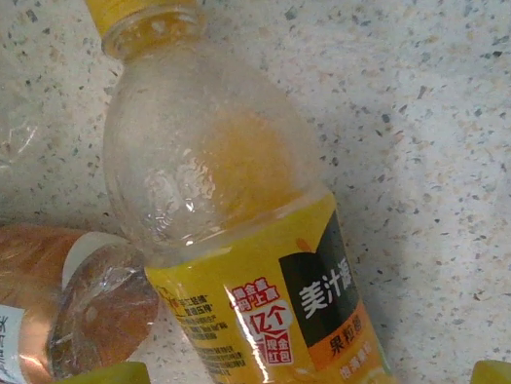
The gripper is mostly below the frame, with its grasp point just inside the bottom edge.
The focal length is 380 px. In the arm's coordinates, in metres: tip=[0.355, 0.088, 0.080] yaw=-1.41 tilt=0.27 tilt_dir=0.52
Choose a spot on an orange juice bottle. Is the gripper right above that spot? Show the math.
Orange juice bottle: pixel (273, 293)
Where the gripper would land: (313, 352)
Offset right in the picture ≈ -0.010 m
Offset up in the picture ≈ 0.018 m
Picture right, in the arm's axes = (cos(yaw), sin(yaw)) = (cos(-1.41), sin(-1.41)) = (0.160, -0.987)
Picture up, in the arm's axes = (-sin(yaw), cos(yaw)) = (0.987, 0.160)
Move = offset right × picture right + offset up × picture up = -0.010 × (0.160, -0.987) + 0.018 × (0.987, 0.160) = (0.016, 0.013) m
Target = tip + move = (0.355, 0.088) + (0.016, 0.013) = (0.371, 0.101) m
Distance to move = √(0.016² + 0.013²) = 0.021 m
Lined up (within 0.02 m)? 0.021 ≥ 0.02, so no
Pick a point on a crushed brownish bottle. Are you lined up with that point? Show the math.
Crushed brownish bottle: pixel (79, 303)
Where the gripper would land: (313, 352)
Offset right in the picture ≈ -0.073 m
Offset up in the picture ≈ 0.010 m
Picture right, in the arm's axes = (cos(yaw), sin(yaw)) = (cos(-1.41), sin(-1.41)) = (0.160, -0.987)
Picture up, in the arm's axes = (-sin(yaw), cos(yaw)) = (0.987, 0.160)
Move = offset right × picture right + offset up × picture up = -0.073 × (0.160, -0.987) + 0.010 × (0.987, 0.160) = (-0.002, 0.074) m
Target = tip + move = (0.355, 0.088) + (-0.002, 0.074) = (0.353, 0.162) m
Distance to move = √((-0.002)² + 0.074²) = 0.074 m
Lined up (within 0.02 m)? 0.074 ≥ 0.02, so no
